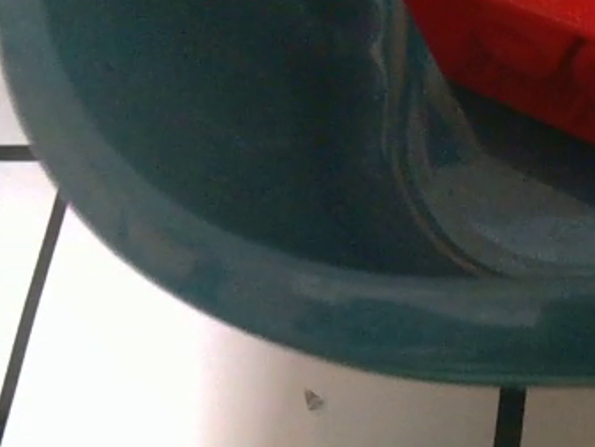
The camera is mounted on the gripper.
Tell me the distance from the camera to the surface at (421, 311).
0.043 m
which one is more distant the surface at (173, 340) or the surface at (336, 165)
the surface at (173, 340)
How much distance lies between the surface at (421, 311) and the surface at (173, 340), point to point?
0.093 m
